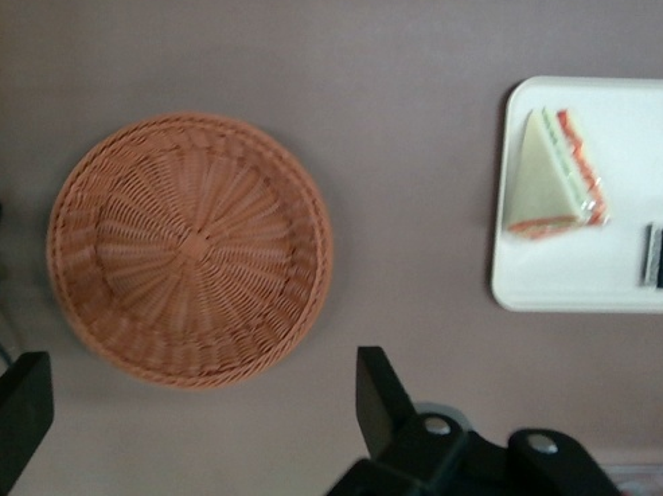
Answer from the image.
how far left-right is the round reddish-brown basket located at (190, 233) relative to the hand
[cm] Round it.
Answer:
8 to the left
In this picture, how far from the camera is the round reddish-brown basket? [cm] Round it. Number only.
Answer:
58
